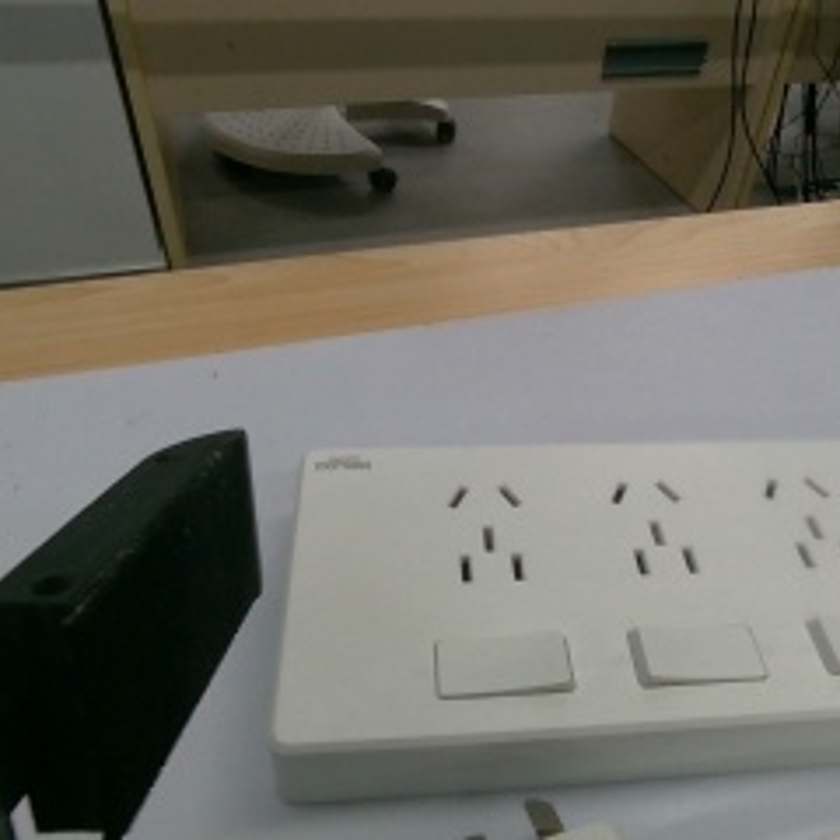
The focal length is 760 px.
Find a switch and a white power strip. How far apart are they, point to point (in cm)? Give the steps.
Switch: pixel (491, 666), depth ≈ 16.5 cm
White power strip: pixel (586, 614), depth ≈ 17.9 cm
Difference in the image plane ≈ 2.4 cm
Depth difference = 17.9 − 16.5 = 1.4 cm
Distance = √(difference in the image plane² + depth difference²) = √(2.4² + 1.4²) = 2.8 cm
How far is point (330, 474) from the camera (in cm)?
20.7
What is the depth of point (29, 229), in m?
1.195
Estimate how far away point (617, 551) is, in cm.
19.4
